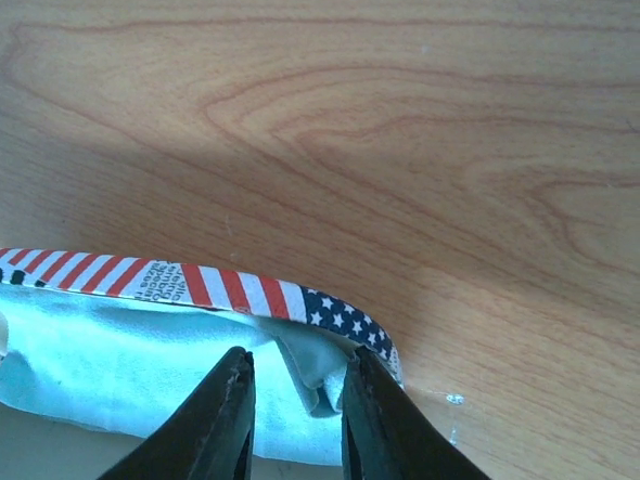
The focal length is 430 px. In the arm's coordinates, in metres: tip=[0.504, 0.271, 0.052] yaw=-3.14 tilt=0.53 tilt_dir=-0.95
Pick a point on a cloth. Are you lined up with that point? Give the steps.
Cloth: pixel (315, 377)
Where the gripper would land: (305, 354)
Offset right in the picture ~ 0.000 m
Offset up in the picture ~ -0.008 m
Picture right, in the arm's axes = (cos(yaw), sin(yaw)) = (cos(-3.14), sin(-3.14)) = (-1.000, -0.002)
Picture up, in the arm's axes = (-sin(yaw), cos(yaw)) = (0.002, -1.000)
Move = offset right * picture right + offset up * picture up = 0.000 * (-1.000, -0.002) + (-0.008) * (0.002, -1.000) = (0.000, 0.008) m
Target = tip + move = (0.504, 0.271) + (0.000, 0.008) = (0.504, 0.279) m
Distance to move = sqrt(0.000**2 + 0.008**2) = 0.008 m
Lined up (within 0.02 m)? 0.008 < 0.02, so yes
